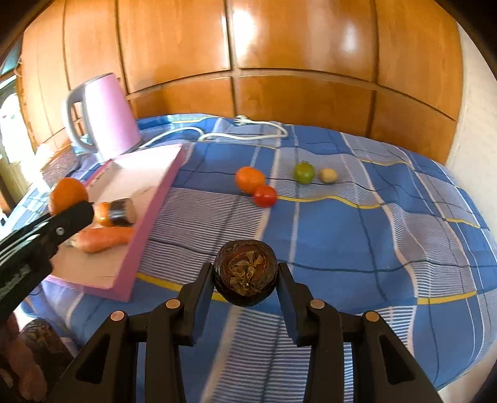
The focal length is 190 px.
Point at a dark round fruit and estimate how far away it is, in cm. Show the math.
Location: (245, 265)
Opposite edges: (213, 273), (277, 273)
Apparent size = 277 - 213 = 64 px
True size ~ 3.7 cm
Distance from the camera = focal length * true size / apparent size = 190 * 3.7 / 64 = 11.0 cm
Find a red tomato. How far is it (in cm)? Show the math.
Location: (264, 196)
Opposite edges: (254, 192), (276, 200)
Apparent size = sqrt((276 - 254)**2 + (200 - 192)**2) = 23 px
True size ~ 2.9 cm
Distance from the camera = focal length * true size / apparent size = 190 * 2.9 / 23 = 24.0 cm
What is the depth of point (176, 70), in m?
0.41
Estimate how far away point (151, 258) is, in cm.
18.7
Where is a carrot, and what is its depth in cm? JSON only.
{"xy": [90, 240], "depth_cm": 17.6}
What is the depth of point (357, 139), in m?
0.41
